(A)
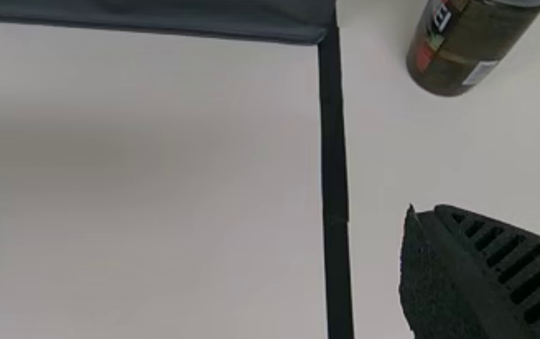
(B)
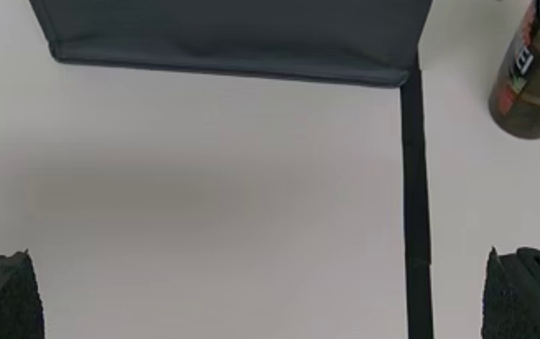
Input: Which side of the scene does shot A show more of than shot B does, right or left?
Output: right
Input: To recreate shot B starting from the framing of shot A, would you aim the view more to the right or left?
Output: left
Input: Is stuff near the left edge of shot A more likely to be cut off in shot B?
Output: no
